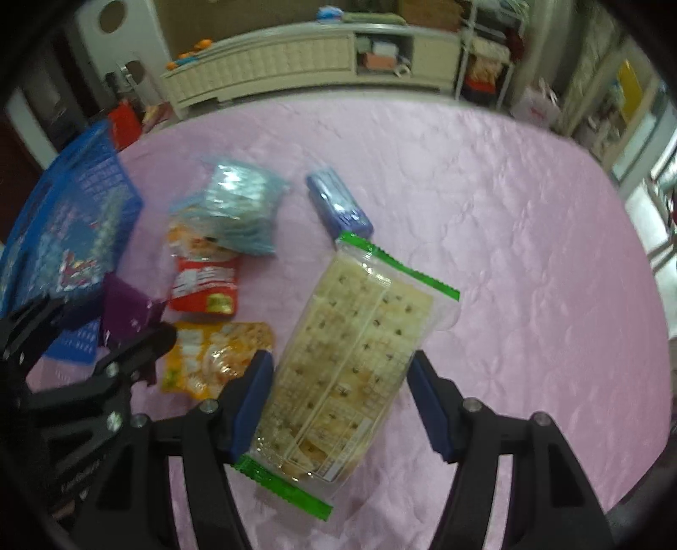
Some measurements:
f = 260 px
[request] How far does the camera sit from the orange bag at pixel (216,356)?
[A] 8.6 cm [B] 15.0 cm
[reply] B
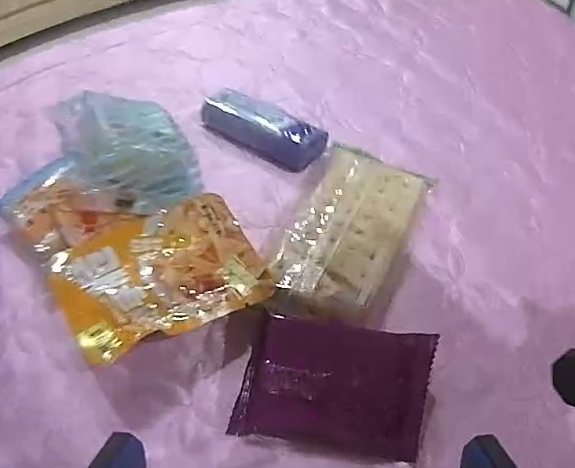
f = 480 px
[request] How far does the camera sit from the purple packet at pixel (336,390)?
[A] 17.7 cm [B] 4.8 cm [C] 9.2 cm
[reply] A
